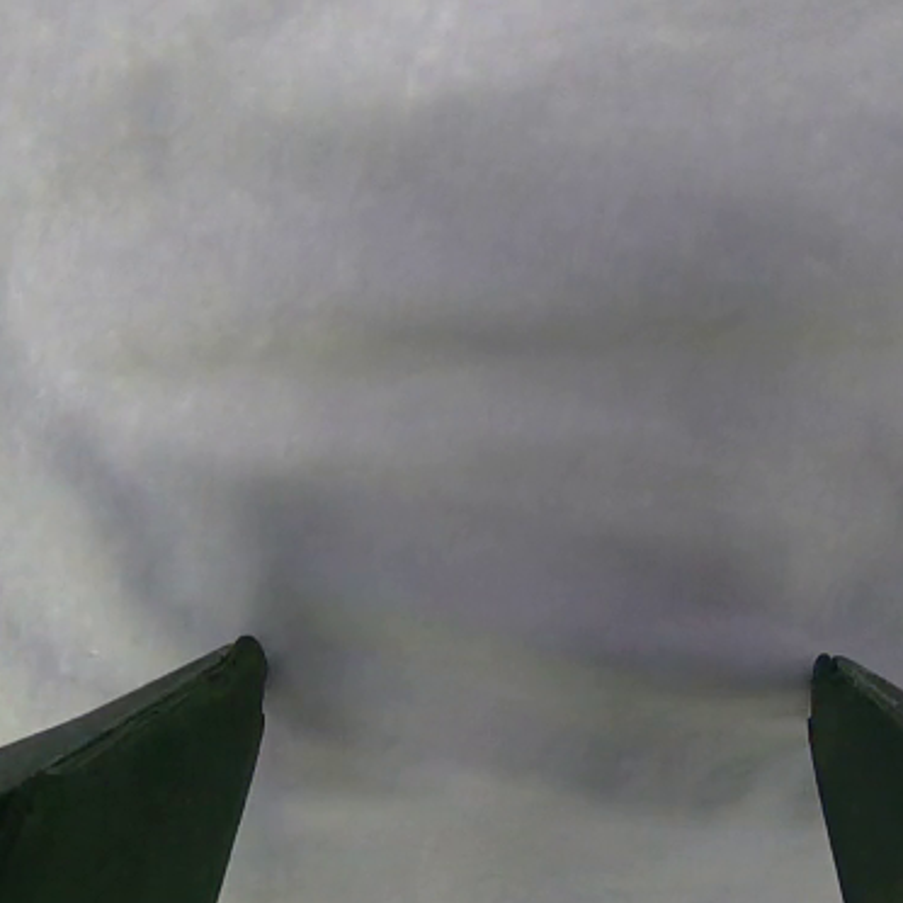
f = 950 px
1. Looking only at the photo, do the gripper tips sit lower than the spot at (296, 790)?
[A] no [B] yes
[A]
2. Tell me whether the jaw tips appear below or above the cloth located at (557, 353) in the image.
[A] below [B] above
[A]
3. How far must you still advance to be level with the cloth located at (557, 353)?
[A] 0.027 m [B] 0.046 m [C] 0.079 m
[A]
